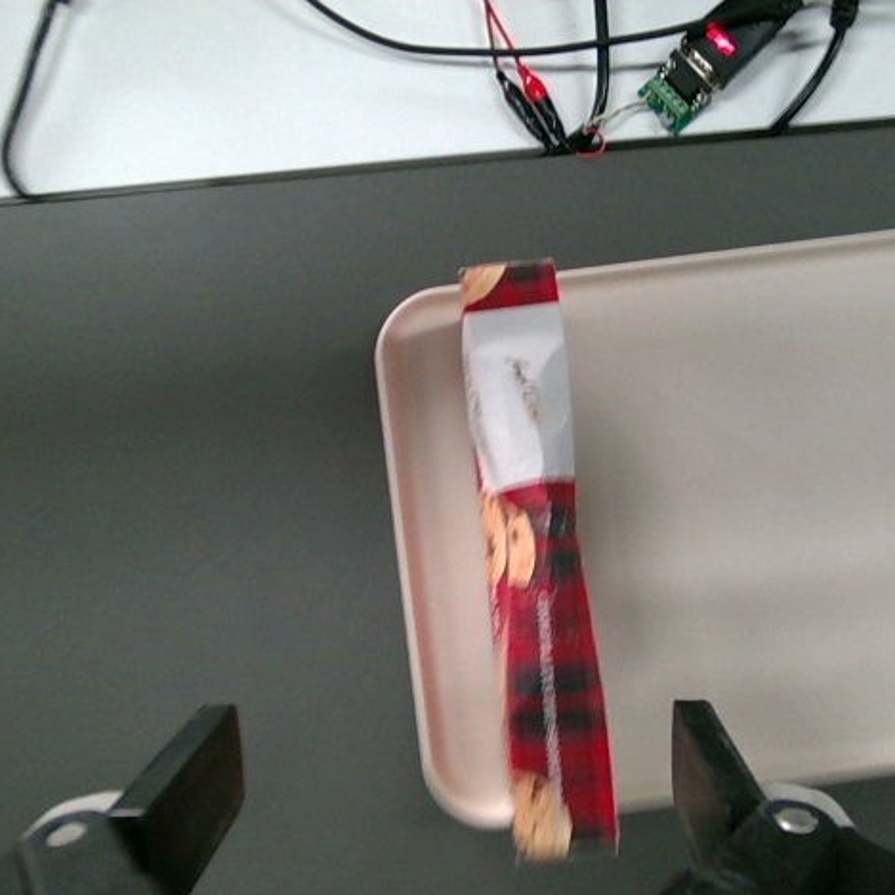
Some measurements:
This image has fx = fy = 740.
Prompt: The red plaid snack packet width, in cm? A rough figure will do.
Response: ~3 cm

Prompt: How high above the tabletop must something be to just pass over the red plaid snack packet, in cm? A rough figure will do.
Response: ~10 cm

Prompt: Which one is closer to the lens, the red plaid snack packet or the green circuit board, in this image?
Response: the red plaid snack packet

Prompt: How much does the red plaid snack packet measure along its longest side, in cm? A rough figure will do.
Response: ~21 cm

